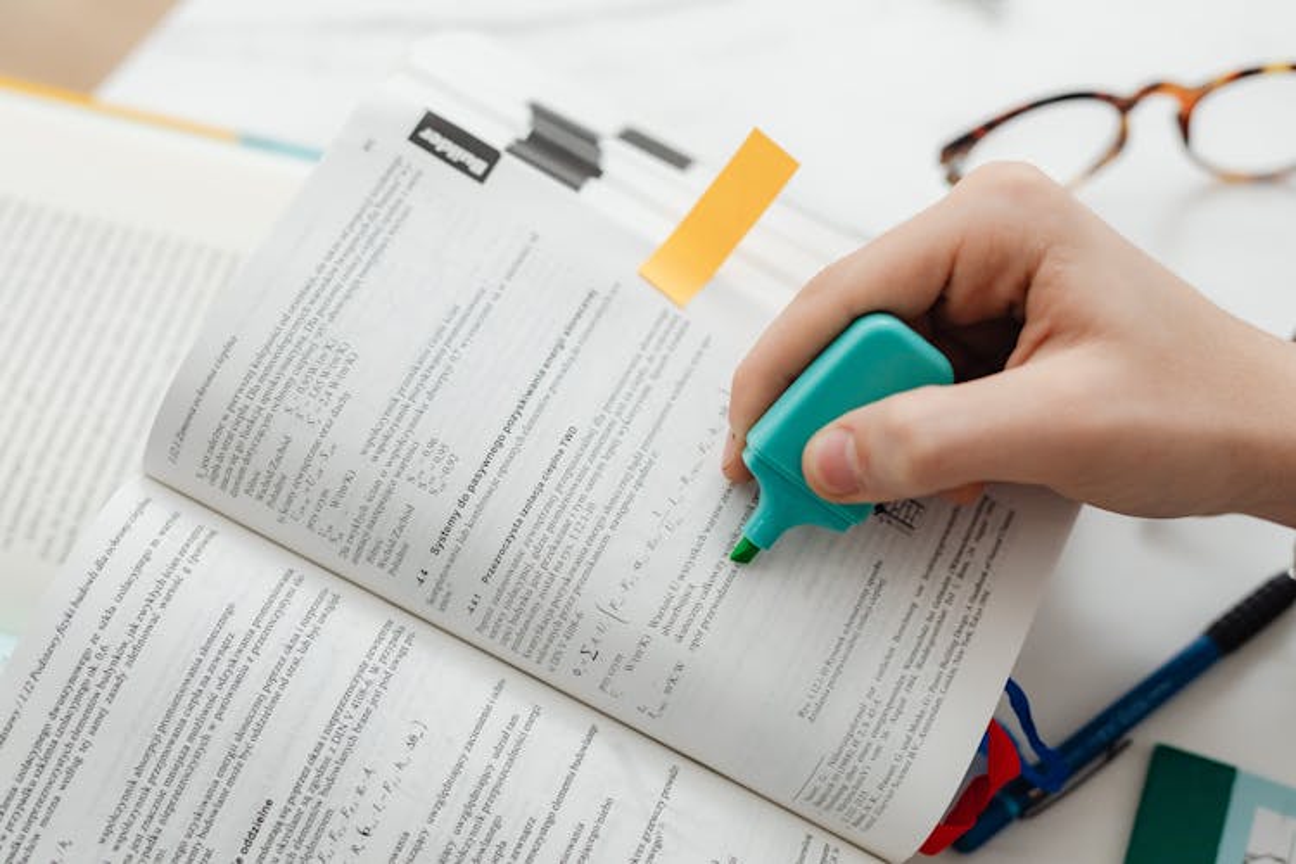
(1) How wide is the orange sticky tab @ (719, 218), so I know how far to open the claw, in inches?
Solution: ~0.7 in
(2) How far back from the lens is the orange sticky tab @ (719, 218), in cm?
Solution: ~53.3 cm
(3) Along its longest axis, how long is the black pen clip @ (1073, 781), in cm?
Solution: ~4.0 cm
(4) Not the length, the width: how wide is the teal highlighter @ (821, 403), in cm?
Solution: ~3.8 cm
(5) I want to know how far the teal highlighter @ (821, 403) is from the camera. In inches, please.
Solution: ~18.6 in
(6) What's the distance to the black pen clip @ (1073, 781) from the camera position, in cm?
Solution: ~53.1 cm
